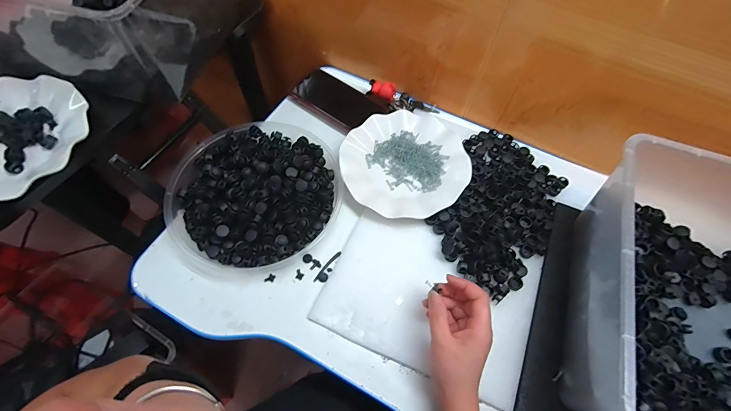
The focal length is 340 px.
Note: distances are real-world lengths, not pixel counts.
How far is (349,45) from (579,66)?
35.7cm

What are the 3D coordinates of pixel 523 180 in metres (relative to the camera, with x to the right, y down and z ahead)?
(0.230, -0.036, 0.488)

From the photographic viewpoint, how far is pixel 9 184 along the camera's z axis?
367 mm

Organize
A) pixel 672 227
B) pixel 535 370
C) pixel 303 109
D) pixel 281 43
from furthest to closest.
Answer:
1. pixel 281 43
2. pixel 303 109
3. pixel 672 227
4. pixel 535 370

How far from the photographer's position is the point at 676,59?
1.226 feet

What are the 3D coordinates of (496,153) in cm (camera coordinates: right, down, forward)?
(20.5, -8.2, 52.8)

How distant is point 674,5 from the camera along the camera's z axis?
13.35 inches

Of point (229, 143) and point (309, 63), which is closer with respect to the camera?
point (229, 143)

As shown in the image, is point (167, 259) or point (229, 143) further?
point (229, 143)

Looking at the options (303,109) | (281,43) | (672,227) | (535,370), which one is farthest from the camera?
(281,43)

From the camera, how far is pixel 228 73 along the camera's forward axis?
0.641 metres

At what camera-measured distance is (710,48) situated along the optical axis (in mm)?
353

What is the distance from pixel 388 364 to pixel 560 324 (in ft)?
0.691

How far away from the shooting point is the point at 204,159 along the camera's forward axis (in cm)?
47.8

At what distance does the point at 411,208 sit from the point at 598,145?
0.997 feet

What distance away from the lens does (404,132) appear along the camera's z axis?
0.533 meters

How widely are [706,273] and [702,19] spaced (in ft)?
0.988

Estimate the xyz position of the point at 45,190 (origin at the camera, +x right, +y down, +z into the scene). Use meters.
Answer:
(-0.371, -0.017, 0.390)

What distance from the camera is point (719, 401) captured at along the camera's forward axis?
33.5cm

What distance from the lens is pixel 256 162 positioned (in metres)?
0.473

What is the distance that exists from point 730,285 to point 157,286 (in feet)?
2.387

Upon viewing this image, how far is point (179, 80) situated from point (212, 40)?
15.4 centimetres
